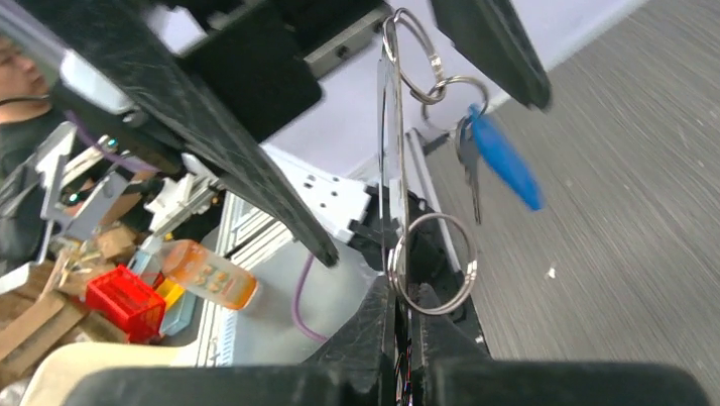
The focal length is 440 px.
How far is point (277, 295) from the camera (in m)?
0.792
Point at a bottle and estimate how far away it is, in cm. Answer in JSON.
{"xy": [196, 268], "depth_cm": 74.7}
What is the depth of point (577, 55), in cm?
64.2
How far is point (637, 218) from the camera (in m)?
0.459
